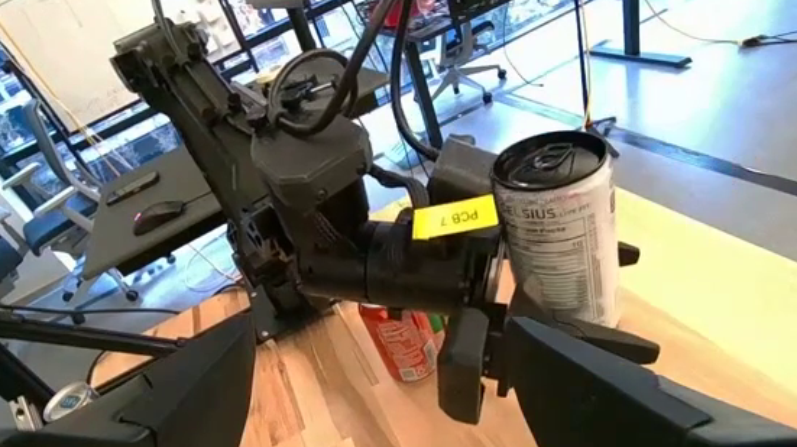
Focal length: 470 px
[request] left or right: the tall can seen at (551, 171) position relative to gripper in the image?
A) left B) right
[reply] B)
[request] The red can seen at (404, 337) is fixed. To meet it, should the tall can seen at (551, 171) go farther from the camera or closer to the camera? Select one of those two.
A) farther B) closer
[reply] A)
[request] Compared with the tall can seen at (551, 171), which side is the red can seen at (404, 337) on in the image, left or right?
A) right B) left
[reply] B)
